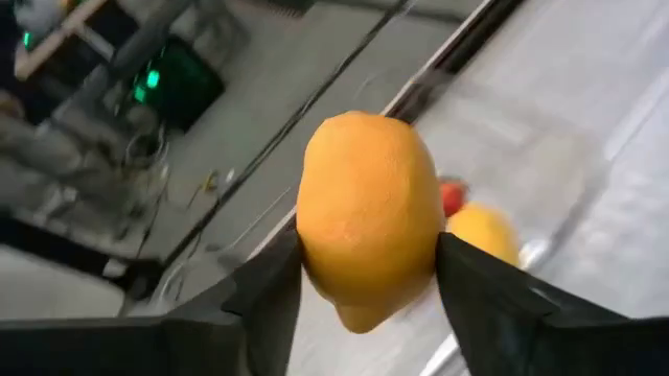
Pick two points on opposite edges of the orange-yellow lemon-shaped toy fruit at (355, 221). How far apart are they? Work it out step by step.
Real span ≈ 4.5 cm
Endpoints: (300, 236), (441, 200)
Apparent span = sqrt((441 - 300)^2 + (236 - 200)^2) = 146 px
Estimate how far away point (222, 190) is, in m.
1.930
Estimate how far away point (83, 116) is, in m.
2.325
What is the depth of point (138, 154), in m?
2.562
